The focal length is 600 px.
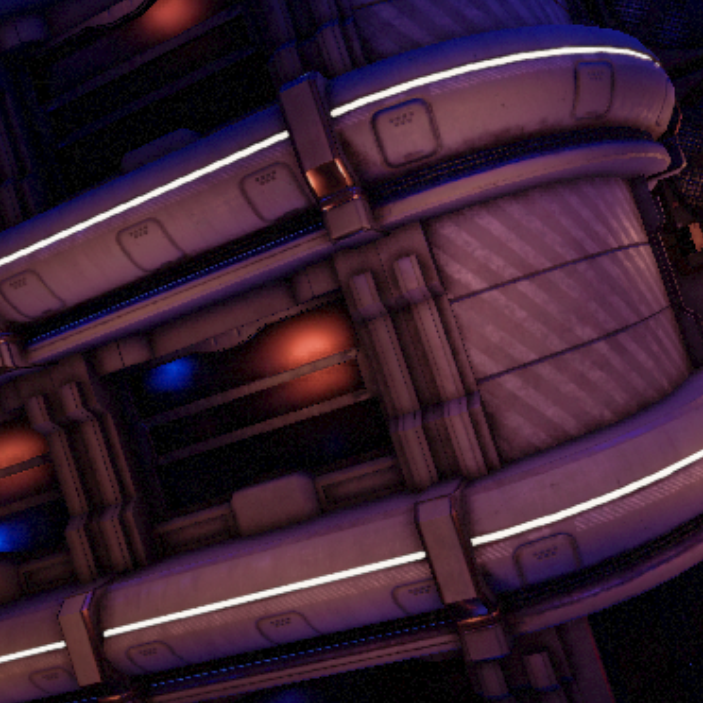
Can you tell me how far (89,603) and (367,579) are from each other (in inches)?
143

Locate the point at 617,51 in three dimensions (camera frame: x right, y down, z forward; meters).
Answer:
(3.20, -3.60, 6.69)

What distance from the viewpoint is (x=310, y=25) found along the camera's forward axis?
731cm

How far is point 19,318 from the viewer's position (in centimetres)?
842

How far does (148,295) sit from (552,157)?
5.10 metres

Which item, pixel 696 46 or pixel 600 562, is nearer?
pixel 600 562

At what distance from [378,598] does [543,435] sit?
256 cm

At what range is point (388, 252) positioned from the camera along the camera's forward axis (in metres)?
7.05

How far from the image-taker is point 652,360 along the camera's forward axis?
7.31 meters

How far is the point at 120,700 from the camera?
8143mm

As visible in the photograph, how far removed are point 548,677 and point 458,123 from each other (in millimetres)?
6182

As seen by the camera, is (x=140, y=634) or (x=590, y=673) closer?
(x=590, y=673)

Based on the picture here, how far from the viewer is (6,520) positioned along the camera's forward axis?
10.3m

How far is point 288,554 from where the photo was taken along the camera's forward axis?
7.15m

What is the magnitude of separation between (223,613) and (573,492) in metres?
4.22

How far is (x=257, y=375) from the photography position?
27.6 ft

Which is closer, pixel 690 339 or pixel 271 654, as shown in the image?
pixel 271 654

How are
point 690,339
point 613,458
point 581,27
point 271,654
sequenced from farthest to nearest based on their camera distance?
1. point 690,339
2. point 271,654
3. point 581,27
4. point 613,458

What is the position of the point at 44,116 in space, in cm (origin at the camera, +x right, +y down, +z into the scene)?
(-424, -336, 919)

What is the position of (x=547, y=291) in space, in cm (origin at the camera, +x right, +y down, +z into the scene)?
(239, -72, 700)

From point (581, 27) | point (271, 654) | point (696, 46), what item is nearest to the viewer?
point (581, 27)

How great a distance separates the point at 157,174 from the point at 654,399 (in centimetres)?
656

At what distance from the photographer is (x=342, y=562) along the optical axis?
22.3 feet
